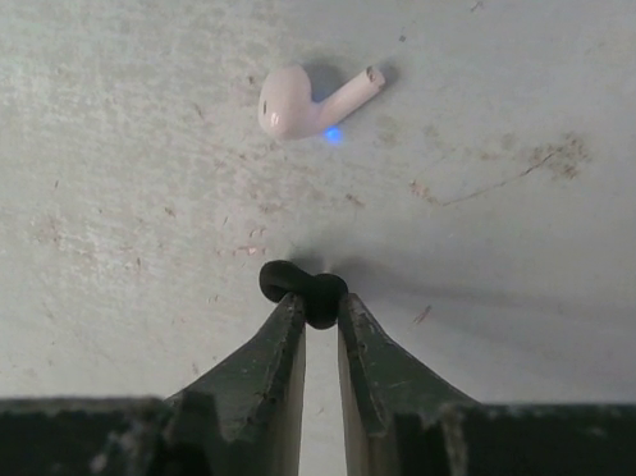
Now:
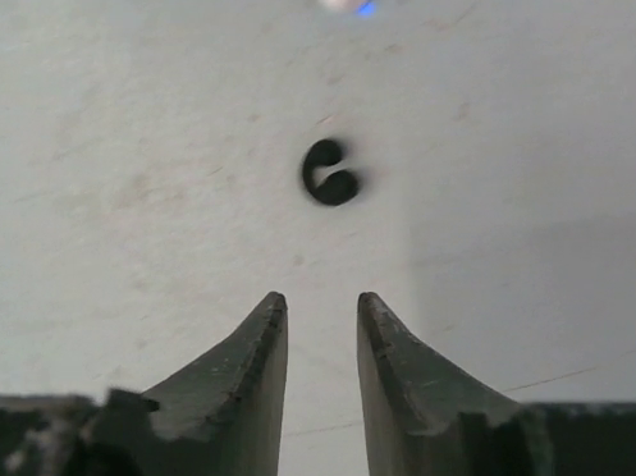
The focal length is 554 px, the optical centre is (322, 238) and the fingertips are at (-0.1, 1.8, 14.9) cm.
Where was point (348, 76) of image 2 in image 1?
[286, 210]
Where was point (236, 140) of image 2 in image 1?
[148, 225]
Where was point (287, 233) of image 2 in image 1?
[188, 340]
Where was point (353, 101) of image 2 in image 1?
[286, 242]
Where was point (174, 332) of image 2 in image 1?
[78, 368]
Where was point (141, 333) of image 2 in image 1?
[51, 355]
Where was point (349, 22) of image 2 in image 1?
[303, 143]
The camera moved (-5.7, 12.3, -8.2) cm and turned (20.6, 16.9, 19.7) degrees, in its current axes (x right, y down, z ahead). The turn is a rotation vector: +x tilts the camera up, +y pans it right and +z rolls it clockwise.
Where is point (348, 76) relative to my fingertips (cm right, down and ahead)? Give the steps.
In image 1: (286, 210)
Lens distortion: small
Corrected for the turn = (286, 210) rotated by (-20.6, -16.9, -19.7) degrees = (137, 464)
Disparity in y = 464 - 76 = 388 px
Pixels from centre = 464 - 238 = 226 px
Depth = (focal length * move down - pixels from centre * move ahead) / disparity = (554 * 12.3 - 226 * (-8.2)) / 388 = (6814.2 - (-1853.2)) / 388 = 8667.4 / 388 = 22.3 cm
Right of the camera = (x - centre x) * depth / focal length = (348 - 322) * 22.3 / 554 = 1.0 cm
Down from the camera = (y - centre y) * depth / focal length = (76 - 238) * 22.3 / 554 = -6.5 cm
Offset = (right, down, depth) - fingertips = (1.0, -6.5, 22.3) - (-0.1, 1.8, 14.9) = (1.1, -8.3, 7.4) cm
Between the fingers? no
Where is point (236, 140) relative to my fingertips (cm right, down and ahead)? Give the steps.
In image 1: (148, 225)
Lens distortion: small
Corrected for the turn = (148, 225) rotated by (-20.6, -16.9, -19.7) degrees = (-33, 555)
Disparity in y = 555 - 140 = 415 px
Pixels from centre = 555 - 238 = 317 px
Depth = (focal length * move down - pixels from centre * move ahead) / disparity = (554 * 12.3 - 317 * (-8.2)) / 415 = (6814.2 - (-2599.4)) / 415 = 9413.6 / 415 = 22.7 cm
Right of the camera = (x - centre x) * depth / focal length = (236 - 322) * 22.7 / 554 = -3.5 cm
Down from the camera = (y - centre y) * depth / focal length = (140 - 238) * 22.7 / 554 = -4.0 cm
Offset = (right, down, depth) - fingertips = (-3.5, -4.0, 22.7) - (-0.1, 1.8, 14.9) = (-3.4, -5.8, 7.8) cm
Between the fingers? no
